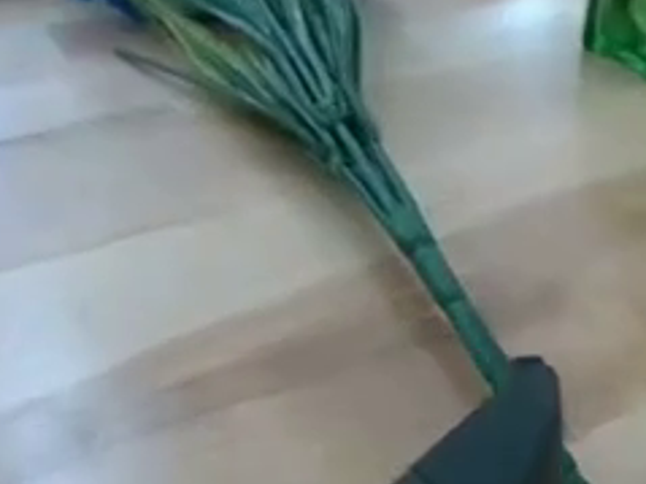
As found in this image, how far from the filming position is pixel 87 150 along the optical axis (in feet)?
0.887

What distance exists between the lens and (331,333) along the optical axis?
0.605ft

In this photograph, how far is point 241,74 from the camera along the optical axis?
268 millimetres

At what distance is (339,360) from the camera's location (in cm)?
17.6

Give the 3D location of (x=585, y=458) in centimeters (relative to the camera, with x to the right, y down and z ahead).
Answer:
(4.4, 3.7, 14.4)

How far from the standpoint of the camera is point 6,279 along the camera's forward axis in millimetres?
218

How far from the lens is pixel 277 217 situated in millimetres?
229

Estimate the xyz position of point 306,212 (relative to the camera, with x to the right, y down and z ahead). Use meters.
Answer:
(-0.003, -0.007, 0.228)

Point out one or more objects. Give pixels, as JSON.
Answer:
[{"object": "blue sprig", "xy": [258, 6]}]

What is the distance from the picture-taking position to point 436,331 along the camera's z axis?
180mm

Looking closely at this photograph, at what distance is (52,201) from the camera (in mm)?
248
